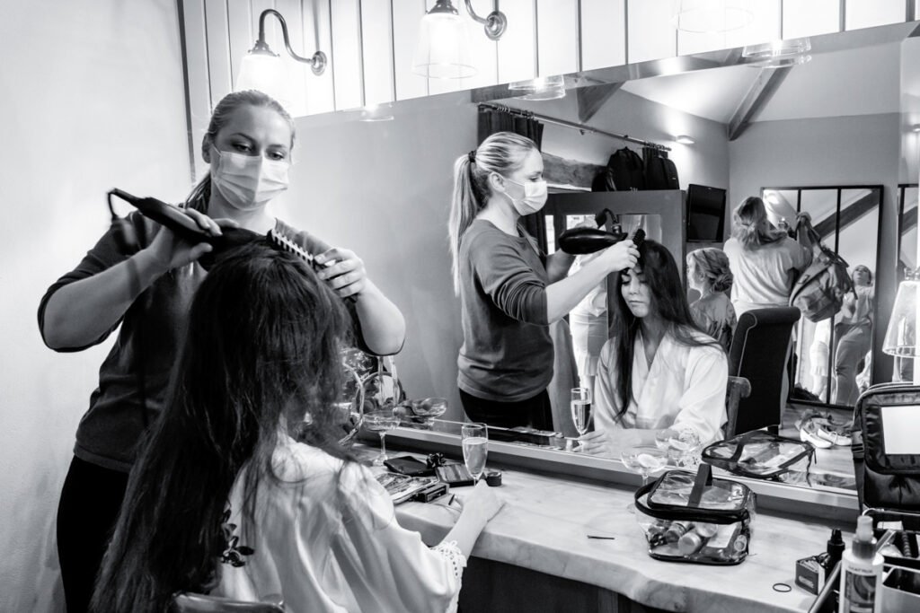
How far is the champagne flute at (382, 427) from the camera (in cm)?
212.5
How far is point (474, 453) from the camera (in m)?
1.782
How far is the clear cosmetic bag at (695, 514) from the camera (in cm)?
142.2
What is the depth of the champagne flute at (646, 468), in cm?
167.4
